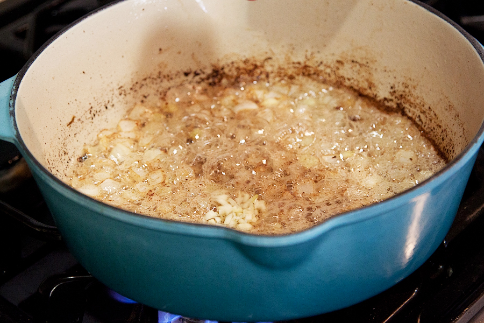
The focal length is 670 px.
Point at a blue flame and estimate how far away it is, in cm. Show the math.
Location: (121, 297)
Opposite edges: (108, 292), (135, 303)
Size in pixels = √((135 - 108)² + (303 - 292)²) = 29 px
Physical size ≈ 1.7 cm
Distance = focal length · physical size / size in pixels = 670 · 1.7 / 29 = 39.3 cm
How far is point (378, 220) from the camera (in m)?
0.305
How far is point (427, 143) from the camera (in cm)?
45.2
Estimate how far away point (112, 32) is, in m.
0.441
